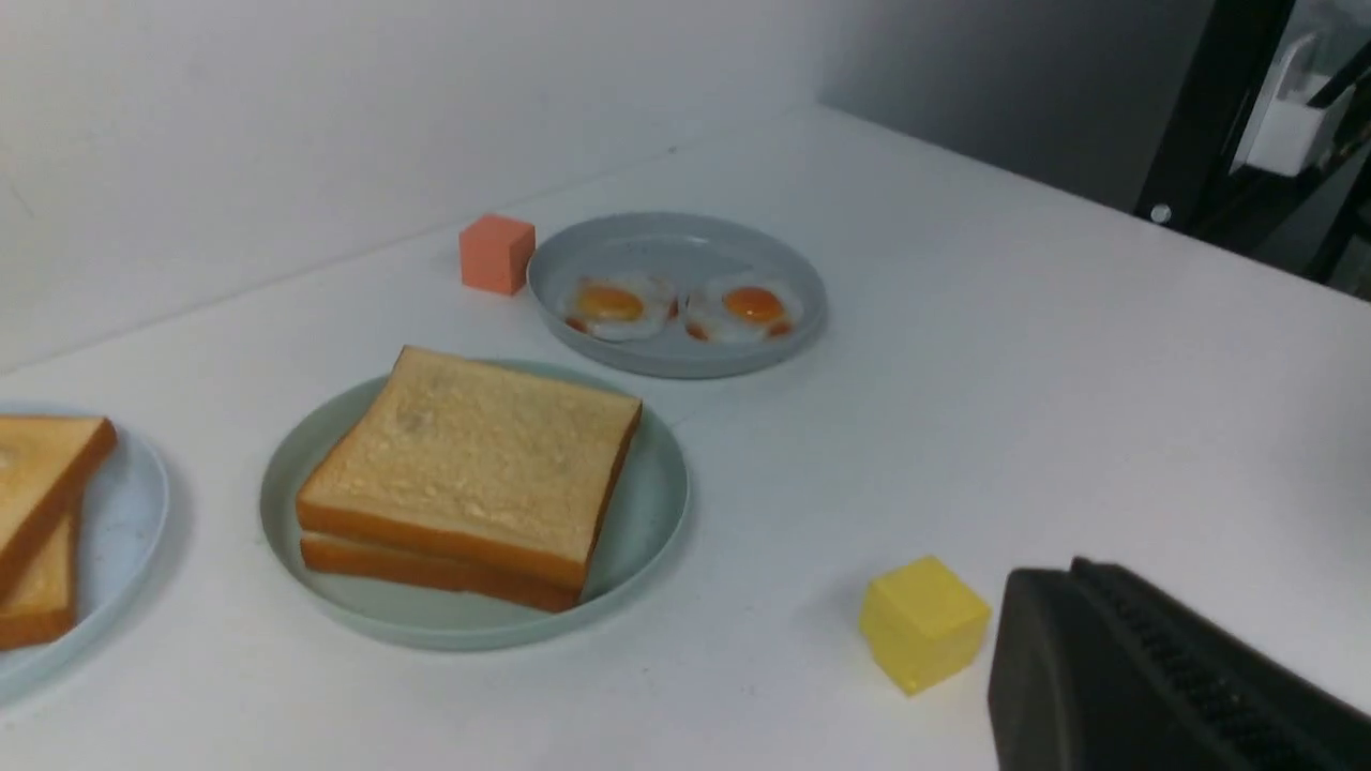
Is the yellow cube more than 0.024 meters wide, edge to edge? True or false? Answer: True.
Work out how far the yellow cube is from the camera's viewpoint. [metres] Answer: 0.37 meters.
